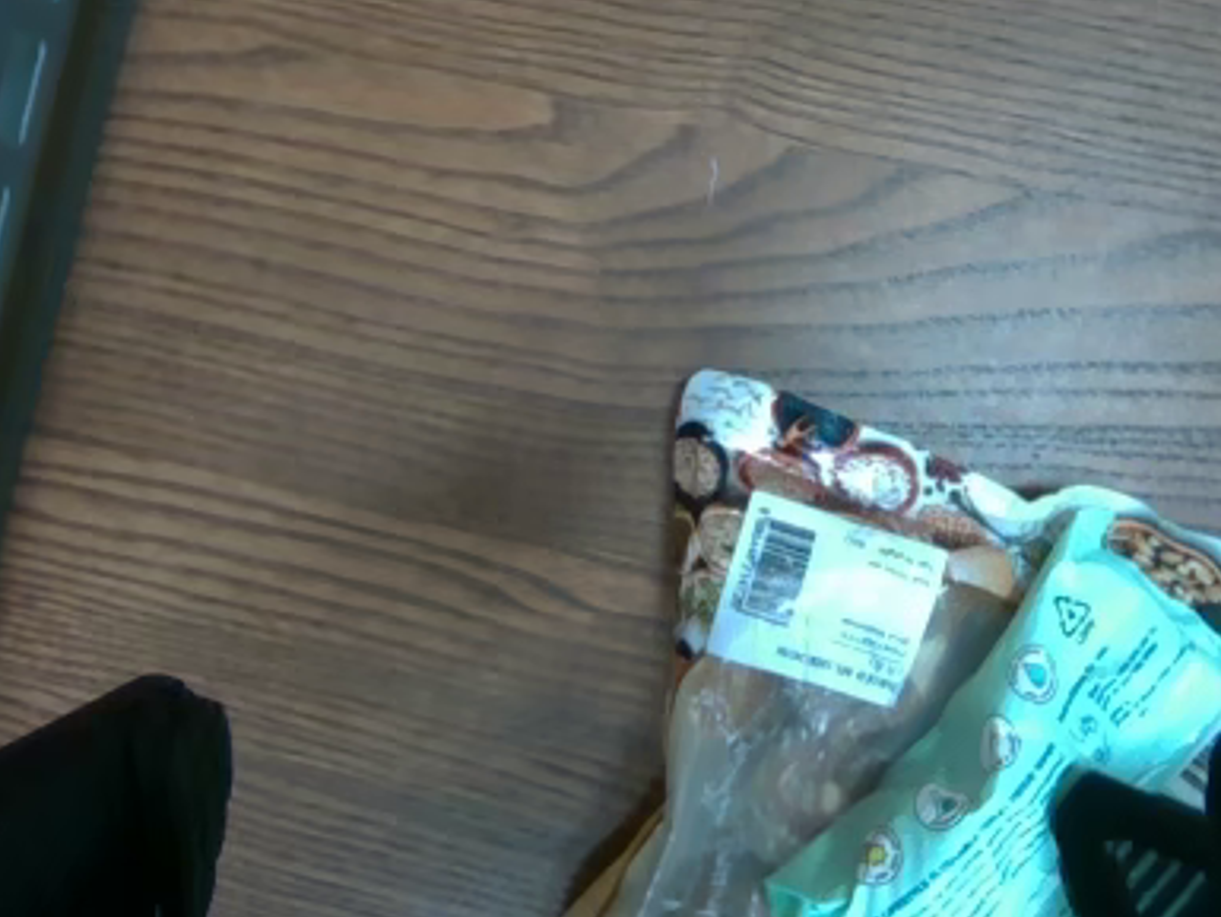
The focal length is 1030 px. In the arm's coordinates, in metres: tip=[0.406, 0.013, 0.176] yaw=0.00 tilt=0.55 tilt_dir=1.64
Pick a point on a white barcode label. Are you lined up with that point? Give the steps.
White barcode label: pixel (832, 582)
Spot straight below the gripper: (726, 575)
Offset right in the image ≈ 0.025 m
Offset up in the image ≈ -0.001 m
Image right, in the arm's axes = (cos(yaw), sin(yaw)) = (cos(0.00), sin(0.00)) = (1.000, 0.000)
Image up, in the arm's axes = (-sin(yaw), cos(yaw)) = (0.000, 1.000)
Move = offset right × image right + offset up × image up = 0.025 × (1.000, 0.000) + (-0.001) × (0.000, 1.000) = (0.025, -0.001) m
New position = tip + move = (0.406, 0.013) + (0.025, -0.001) = (0.431, 0.012) m
Length of the move = √(0.025² + (-0.001)²) = 0.025 m
Lined up (within 0.02 m)? 0.025 ≥ 0.02, so no
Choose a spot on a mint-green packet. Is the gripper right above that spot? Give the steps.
Mint-green packet: pixel (1098, 693)
Spot straight below the gripper: (726, 575)
Offset right in the image ≈ 0.084 m
Offset up in the image ≈ -0.024 m
Image right, in the arm's axes = (cos(yaw), sin(yaw)) = (cos(0.00), sin(0.00)) = (1.000, 0.000)
Image up, in the arm's axes = (-sin(yaw), cos(yaw)) = (0.000, 1.000)
Move = offset right × image right + offset up × image up = 0.084 × (1.000, 0.000) + (-0.024) × (0.000, 1.000) = (0.084, -0.024) m
New position = tip + move = (0.406, 0.013) + (0.084, -0.024) = (0.490, -0.011) m
Length of the move = √(0.084² + (-0.024)²) = 0.087 m
Lined up (within 0.02 m)? 0.087 ≥ 0.02, so no
